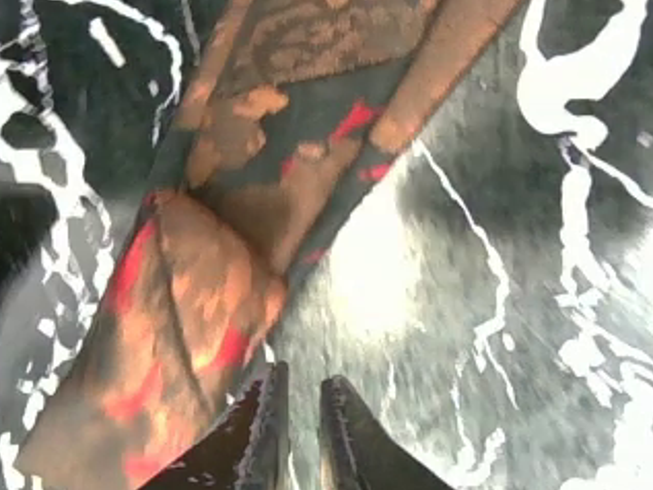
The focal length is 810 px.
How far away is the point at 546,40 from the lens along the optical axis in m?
0.152

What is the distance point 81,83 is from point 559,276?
0.116 metres

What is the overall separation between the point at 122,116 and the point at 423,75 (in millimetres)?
74

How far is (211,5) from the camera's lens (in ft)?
0.559

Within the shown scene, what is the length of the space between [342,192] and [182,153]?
0.116ft

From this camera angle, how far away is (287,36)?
0.153m

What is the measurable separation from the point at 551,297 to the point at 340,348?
52 mm

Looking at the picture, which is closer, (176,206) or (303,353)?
(176,206)

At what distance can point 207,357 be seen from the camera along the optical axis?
0.520 ft

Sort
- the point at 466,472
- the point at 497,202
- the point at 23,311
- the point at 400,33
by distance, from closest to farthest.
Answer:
the point at 400,33 → the point at 497,202 → the point at 466,472 → the point at 23,311

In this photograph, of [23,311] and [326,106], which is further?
[23,311]

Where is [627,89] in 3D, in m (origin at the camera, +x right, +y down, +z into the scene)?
(0.055, -0.029, 0.151)

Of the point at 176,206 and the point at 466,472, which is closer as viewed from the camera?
the point at 176,206

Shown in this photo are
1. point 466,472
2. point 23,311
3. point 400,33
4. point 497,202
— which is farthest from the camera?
point 23,311

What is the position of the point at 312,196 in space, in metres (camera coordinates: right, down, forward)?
(-0.003, -0.010, 0.165)

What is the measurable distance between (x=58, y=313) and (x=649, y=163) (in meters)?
0.156

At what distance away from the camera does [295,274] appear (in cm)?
18.3

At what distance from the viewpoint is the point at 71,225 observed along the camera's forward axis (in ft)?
0.681

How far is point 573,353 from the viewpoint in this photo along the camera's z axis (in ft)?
0.581

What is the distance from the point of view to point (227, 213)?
0.544 feet

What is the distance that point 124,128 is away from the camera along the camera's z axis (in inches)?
7.48

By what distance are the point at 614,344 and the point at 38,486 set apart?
188 mm

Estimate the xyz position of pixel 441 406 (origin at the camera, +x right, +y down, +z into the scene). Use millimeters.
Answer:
(28, 39, 194)
